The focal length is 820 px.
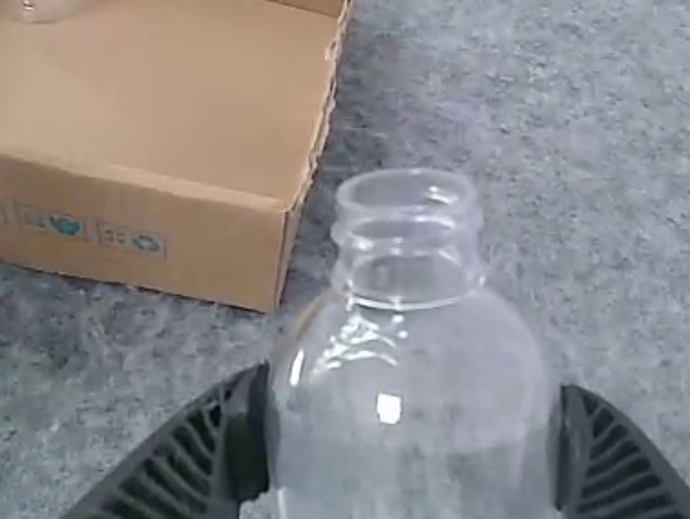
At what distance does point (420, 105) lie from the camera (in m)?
0.376

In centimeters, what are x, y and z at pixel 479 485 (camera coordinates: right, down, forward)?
(2.0, 3.4, 12.3)

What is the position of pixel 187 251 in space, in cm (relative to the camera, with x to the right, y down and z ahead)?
(-5.2, -0.3, 27.7)

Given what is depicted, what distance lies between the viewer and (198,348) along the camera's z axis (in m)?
0.288

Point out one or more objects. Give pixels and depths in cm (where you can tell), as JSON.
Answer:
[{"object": "upright uncapped bottle", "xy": [418, 344]}, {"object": "box", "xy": [108, 72], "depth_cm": 36.5}]

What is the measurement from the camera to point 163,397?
278mm

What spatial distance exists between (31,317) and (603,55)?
28.8 cm

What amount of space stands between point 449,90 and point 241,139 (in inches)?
4.02

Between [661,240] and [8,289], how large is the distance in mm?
259

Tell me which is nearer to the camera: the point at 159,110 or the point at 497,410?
the point at 497,410

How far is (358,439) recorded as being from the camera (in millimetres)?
123

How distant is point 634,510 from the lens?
99 mm

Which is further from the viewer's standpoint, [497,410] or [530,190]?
[530,190]

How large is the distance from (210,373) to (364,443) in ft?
0.548

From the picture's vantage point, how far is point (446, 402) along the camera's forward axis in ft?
0.402

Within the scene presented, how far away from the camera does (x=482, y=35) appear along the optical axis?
0.403m

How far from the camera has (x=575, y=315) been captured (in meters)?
0.326
